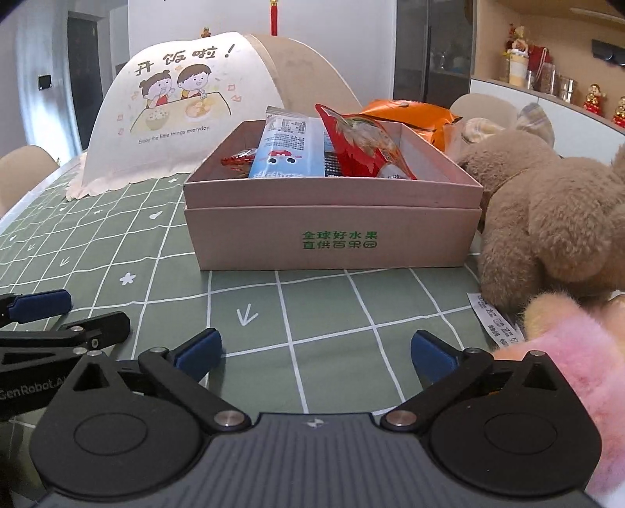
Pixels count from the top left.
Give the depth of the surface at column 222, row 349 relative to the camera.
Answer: ~0.15 meters
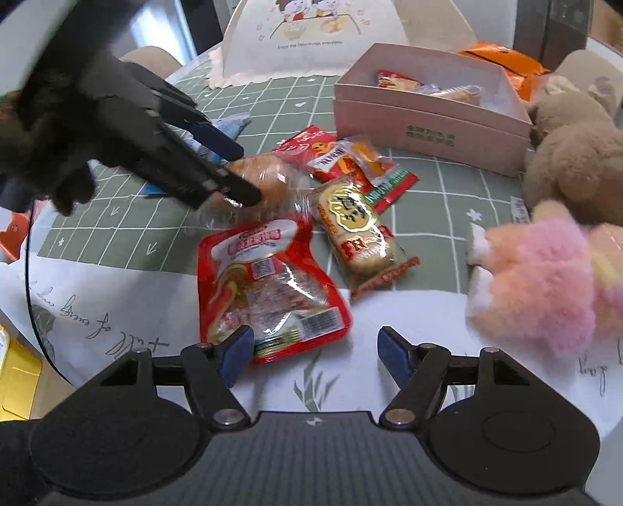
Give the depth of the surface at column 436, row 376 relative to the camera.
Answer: ~0.07 meters
